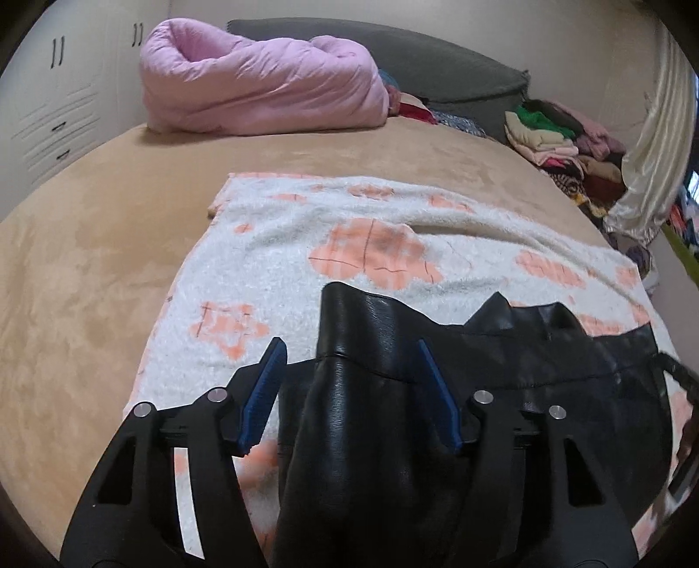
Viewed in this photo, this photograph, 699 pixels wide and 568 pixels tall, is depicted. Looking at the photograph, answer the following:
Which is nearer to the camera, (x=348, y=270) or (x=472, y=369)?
(x=472, y=369)

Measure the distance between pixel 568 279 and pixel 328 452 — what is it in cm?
47.2

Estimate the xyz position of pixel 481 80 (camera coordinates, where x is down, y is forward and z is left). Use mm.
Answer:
(-1319, 1267, -875)

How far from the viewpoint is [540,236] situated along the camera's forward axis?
41.5 centimetres

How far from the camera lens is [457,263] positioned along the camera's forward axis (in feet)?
1.031

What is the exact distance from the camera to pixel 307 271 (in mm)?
264

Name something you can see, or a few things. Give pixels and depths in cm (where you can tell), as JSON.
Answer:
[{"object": "grey headboard cushion", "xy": [437, 61], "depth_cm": 124.7}, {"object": "cream curtain", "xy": [655, 131]}, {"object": "tan bed", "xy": [88, 245]}, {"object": "rolled pink quilt", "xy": [262, 83], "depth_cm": 52.9}, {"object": "black leather-like garment", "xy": [546, 376], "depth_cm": 15.2}]

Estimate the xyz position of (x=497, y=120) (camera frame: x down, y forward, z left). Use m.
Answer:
(-1.079, 1.400, -1.008)

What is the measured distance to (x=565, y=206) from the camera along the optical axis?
71.0 centimetres

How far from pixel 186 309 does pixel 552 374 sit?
30.9 centimetres

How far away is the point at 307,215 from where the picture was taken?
0.305 m

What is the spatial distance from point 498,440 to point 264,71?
2.512ft

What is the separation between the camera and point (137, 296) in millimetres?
208

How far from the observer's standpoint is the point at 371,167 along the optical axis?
1.722 feet

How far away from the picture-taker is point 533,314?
0.831ft

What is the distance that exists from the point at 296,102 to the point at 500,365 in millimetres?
738

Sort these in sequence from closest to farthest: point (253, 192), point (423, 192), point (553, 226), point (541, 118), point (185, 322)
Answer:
1. point (185, 322)
2. point (253, 192)
3. point (423, 192)
4. point (553, 226)
5. point (541, 118)

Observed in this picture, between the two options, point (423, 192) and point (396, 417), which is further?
point (423, 192)
